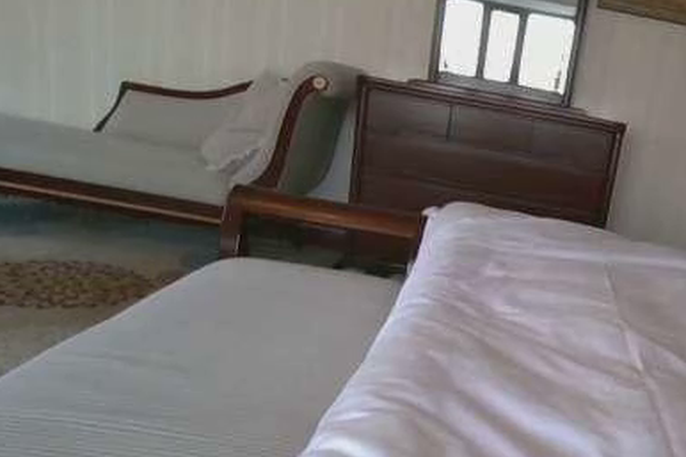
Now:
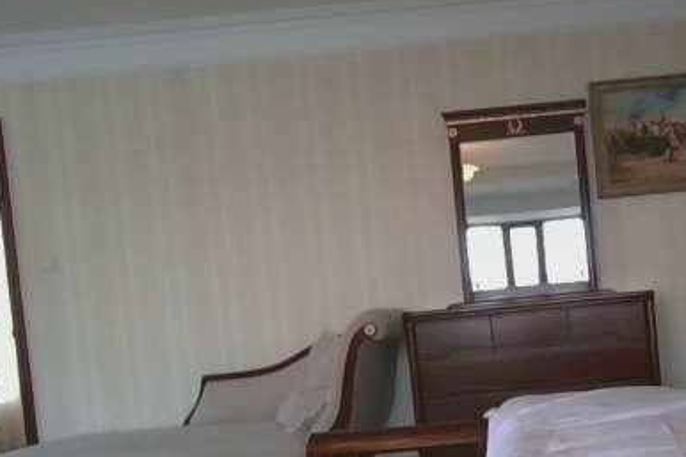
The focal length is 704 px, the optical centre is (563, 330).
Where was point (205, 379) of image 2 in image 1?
[125, 86]
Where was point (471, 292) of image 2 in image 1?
[437, 71]
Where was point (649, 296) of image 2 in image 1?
[620, 129]
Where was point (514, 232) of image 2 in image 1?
[496, 15]
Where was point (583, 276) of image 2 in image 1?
[557, 87]
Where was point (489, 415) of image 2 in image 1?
[428, 213]
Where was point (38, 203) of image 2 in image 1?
out of view
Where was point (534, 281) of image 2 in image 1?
[504, 78]
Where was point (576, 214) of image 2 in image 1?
[568, 15]
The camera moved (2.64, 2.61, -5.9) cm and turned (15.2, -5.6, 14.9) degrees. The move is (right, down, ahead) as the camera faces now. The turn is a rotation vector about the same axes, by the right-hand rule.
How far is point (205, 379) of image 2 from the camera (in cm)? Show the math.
Same point in image 1: (125, 86)
Lens distortion: small
With the camera's turn undone = (125, 86) rotated by (-15.2, 5.6, -14.9) degrees = (207, 387)
Disparity in y = 387 − 379 = 8 px, too small to triangulate
Estimated depth ≈ 361.4 cm
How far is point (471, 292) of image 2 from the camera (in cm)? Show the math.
Same point in image 1: (437, 71)
Lens distortion: small
With the camera's turn undone = (437, 71) rotated by (-15.2, 5.6, -14.9) degrees = (477, 298)
Disparity in x = 477 − 471 = 6 px, too small to triangulate
Estimated depth ≈ 362.5 cm
